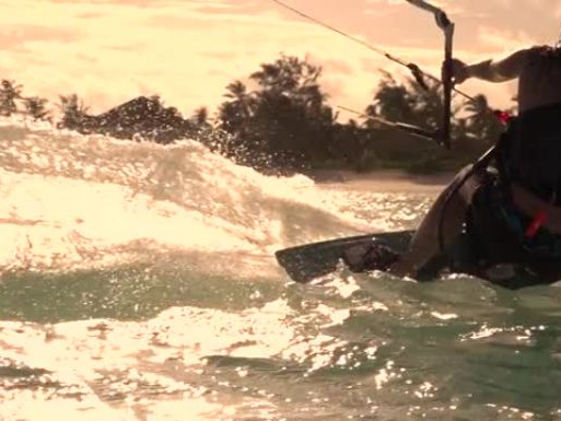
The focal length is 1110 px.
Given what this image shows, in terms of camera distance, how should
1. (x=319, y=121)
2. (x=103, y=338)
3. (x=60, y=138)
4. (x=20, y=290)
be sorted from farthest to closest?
(x=319, y=121)
(x=60, y=138)
(x=20, y=290)
(x=103, y=338)

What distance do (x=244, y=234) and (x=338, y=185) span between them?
90.0 ft

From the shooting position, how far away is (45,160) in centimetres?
1383

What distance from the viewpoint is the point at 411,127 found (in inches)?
295

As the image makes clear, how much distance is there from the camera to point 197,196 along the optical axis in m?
12.6

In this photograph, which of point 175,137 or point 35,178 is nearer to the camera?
point 35,178

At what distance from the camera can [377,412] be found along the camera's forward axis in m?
4.99

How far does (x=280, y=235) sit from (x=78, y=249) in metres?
3.18

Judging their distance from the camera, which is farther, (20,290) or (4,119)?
(4,119)

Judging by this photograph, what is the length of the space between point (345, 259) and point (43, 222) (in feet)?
9.82

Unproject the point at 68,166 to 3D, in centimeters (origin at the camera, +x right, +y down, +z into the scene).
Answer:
(-262, -54, 1361)

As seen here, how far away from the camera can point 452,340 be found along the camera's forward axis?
21.6ft

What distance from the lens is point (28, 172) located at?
1287 cm

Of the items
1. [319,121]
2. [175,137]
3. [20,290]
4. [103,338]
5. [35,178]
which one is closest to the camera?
[103,338]

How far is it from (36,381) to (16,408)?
463 millimetres

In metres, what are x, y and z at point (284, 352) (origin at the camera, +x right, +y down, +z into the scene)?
(0.02, 0.78, 6.06)

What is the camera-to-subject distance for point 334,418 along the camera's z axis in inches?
192

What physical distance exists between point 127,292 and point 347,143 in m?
41.7

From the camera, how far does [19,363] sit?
552 centimetres

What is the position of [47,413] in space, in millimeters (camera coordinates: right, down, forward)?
(-993, 867, 4700)

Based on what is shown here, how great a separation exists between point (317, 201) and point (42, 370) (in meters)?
9.41

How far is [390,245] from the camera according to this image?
9.12 meters

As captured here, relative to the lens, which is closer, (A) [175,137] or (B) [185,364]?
(B) [185,364]
